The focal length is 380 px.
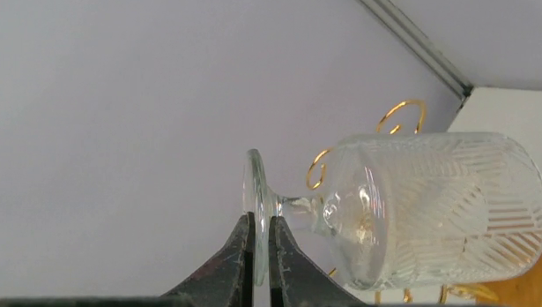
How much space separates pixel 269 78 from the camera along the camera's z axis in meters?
0.71

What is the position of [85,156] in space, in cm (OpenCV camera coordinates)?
(-31.2, 0.6, 64.1)

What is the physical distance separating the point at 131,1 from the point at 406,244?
2.024ft

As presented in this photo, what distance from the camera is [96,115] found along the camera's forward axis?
0.63m

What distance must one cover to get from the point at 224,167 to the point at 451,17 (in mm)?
476

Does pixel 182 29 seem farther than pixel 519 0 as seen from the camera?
Yes

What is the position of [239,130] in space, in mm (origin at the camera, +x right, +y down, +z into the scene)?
(-58, -43, 711)

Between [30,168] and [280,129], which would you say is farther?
[280,129]

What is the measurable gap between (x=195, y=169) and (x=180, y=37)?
9.10 inches

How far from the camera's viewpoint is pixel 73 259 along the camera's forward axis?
0.67 m

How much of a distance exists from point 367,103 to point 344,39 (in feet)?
0.45

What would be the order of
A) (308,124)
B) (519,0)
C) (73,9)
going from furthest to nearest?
(308,124) → (73,9) → (519,0)

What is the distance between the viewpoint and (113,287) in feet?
2.30

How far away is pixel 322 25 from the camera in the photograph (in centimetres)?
71.7

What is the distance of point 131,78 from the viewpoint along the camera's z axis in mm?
637

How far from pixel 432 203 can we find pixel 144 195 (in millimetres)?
622

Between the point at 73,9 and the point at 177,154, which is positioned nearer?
the point at 73,9

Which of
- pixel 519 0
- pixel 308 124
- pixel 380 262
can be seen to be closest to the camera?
pixel 380 262

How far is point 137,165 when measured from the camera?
2.197ft

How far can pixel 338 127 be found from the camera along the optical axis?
0.77m

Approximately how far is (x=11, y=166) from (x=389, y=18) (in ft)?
2.33

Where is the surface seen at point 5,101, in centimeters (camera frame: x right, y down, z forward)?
(-40.9, -8.1, 59.0)

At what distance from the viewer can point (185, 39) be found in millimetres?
650
